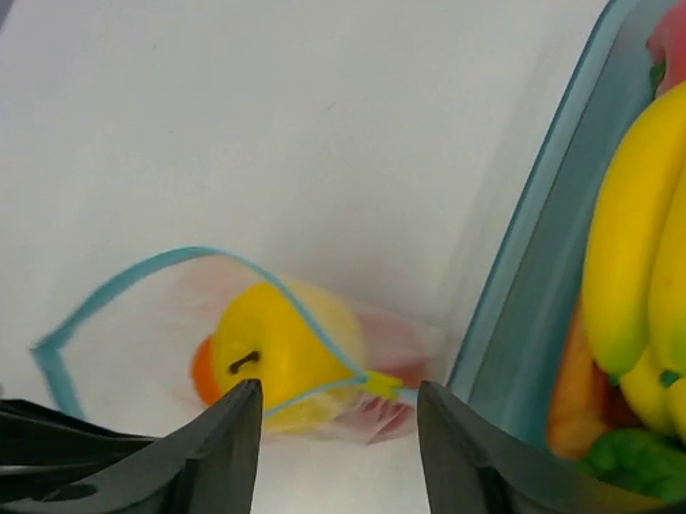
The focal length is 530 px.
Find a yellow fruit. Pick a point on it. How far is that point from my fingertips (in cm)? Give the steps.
Where the fingertips would meet: pixel (337, 393), depth ≈ 14.9 cm
Yellow fruit: pixel (635, 195), depth ≈ 23.2 cm
Ahead = object depth − fingertip depth = 23.2 − 14.9 = 8.3 cm
Right of the fingertips ≈ 13.0 cm
Down from the fingertips ≈ -7.6 cm
Straight-line distance = √(ahead² + right² + down²) = √(8.3² + 13.0² + (-7.6)²) = 17.2 cm
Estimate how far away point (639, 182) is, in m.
0.232
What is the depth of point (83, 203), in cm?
51.6
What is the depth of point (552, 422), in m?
0.315
